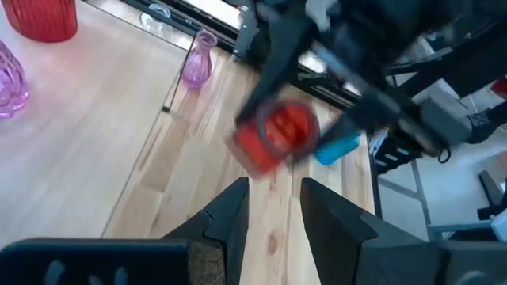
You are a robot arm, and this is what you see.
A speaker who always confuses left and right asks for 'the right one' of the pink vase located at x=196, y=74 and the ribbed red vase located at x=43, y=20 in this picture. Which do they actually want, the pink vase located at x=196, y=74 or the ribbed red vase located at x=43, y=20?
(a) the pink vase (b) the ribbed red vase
b
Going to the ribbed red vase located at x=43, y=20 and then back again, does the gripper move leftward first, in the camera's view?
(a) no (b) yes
b
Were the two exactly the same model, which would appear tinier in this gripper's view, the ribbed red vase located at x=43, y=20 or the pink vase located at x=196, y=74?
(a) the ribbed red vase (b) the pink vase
b
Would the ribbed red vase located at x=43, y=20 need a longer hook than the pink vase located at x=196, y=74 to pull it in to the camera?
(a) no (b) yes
a
